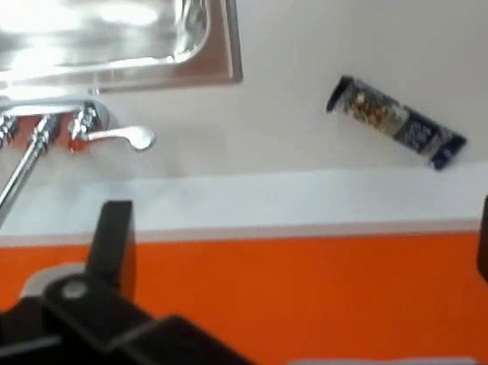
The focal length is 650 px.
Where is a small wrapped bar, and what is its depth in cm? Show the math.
Location: (396, 121)
Edges: (334, 90), (456, 156)
Size in the image = √((456 − 334)² + (156 − 90)²) = 139 px
Actual size ≈ 16.7 cm
Depth = focal length × actual size / size in the image = 650 × 16.7 / 139 = 78.1 cm
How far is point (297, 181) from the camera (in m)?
0.776
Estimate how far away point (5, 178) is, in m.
0.829
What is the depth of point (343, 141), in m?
0.765
